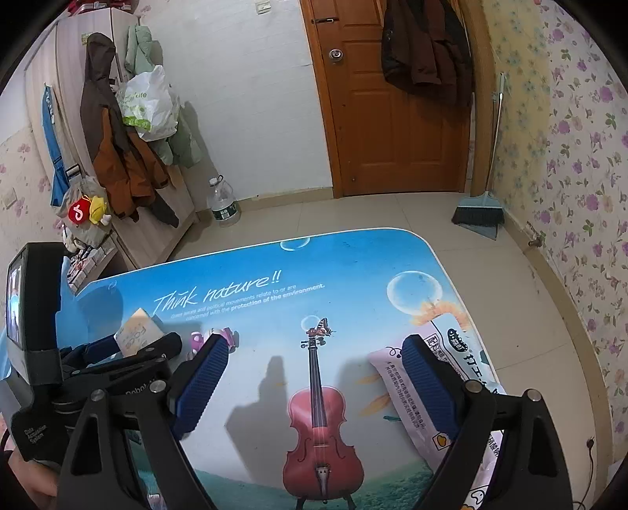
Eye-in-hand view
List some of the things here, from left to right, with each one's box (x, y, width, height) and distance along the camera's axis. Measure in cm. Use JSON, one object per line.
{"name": "clear plastic bottle", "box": [207, 175, 34, 52], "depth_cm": 140.8}
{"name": "wooden door", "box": [306, 0, 164, 195], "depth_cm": 120.9}
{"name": "white plastic bag", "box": [368, 313, 137, 196], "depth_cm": 14.8}
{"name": "broom", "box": [452, 73, 54, 155], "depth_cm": 99.7}

